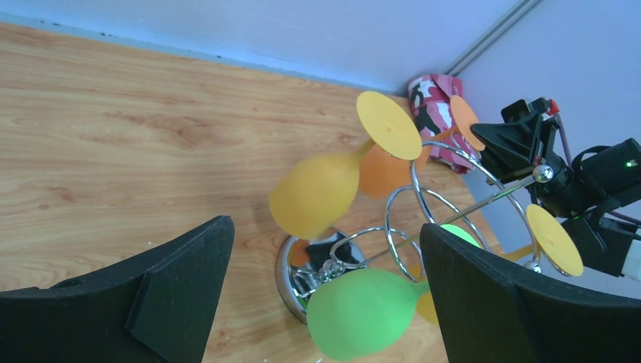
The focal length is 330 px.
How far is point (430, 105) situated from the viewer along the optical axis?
0.829 metres

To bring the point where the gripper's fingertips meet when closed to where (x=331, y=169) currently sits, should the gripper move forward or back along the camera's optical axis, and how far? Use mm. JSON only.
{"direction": "forward", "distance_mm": 179}

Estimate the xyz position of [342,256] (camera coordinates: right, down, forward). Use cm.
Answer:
(2.3, 10.2, 46.5)

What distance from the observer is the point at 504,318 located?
78 mm

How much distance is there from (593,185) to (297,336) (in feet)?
1.367

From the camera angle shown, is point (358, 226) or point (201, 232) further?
point (358, 226)

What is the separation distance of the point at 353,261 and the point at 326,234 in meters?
0.055

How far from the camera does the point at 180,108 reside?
0.468m

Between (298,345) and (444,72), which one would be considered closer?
(298,345)

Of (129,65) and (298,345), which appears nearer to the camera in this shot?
(298,345)

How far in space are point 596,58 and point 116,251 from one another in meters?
0.919

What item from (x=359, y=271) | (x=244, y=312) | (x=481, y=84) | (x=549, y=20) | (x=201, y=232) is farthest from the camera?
(x=481, y=84)

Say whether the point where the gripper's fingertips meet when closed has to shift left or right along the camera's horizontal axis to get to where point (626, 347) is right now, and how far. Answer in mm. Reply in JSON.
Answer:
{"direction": "right", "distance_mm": 48}

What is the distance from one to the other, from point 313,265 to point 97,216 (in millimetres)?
255

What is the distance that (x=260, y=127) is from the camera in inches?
21.17

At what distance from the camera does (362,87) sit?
80.9 centimetres

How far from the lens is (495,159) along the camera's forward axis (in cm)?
41.4

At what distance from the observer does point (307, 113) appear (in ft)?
2.045

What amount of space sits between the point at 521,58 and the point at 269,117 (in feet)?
2.115

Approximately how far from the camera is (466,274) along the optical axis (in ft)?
0.324

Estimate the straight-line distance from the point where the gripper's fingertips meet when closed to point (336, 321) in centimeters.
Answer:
18.3

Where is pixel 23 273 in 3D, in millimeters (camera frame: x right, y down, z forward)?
(-269, 78, 286)

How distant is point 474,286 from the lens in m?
0.094

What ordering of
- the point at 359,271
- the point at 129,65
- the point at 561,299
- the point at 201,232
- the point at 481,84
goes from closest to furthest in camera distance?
the point at 561,299
the point at 201,232
the point at 359,271
the point at 129,65
the point at 481,84

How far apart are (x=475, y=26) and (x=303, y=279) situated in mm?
736

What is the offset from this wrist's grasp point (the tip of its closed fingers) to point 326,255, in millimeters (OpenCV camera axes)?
(0, 81, 306)

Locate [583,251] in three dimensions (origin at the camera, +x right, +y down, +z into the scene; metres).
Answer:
(0.331, 0.086, 0.415)
